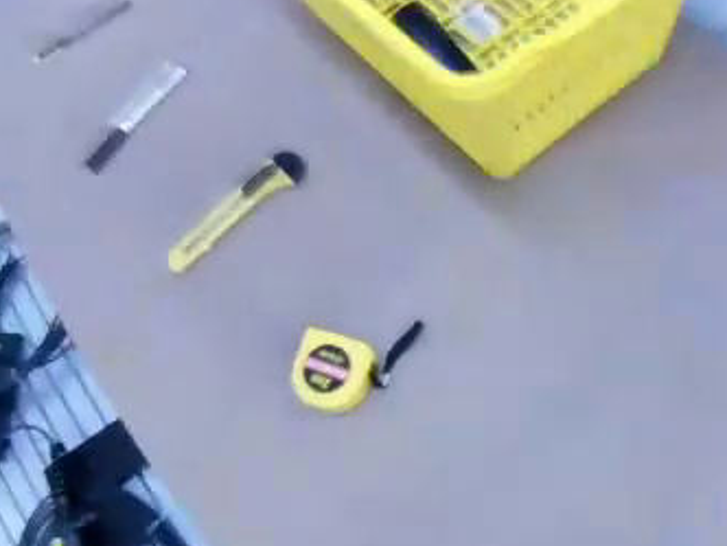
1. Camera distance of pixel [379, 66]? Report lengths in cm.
around 66.4 centimeters
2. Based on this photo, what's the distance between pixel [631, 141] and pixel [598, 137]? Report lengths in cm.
around 2.7 centimeters
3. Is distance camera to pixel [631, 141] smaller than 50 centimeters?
no
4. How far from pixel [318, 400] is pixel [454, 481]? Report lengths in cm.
around 11.7 centimeters
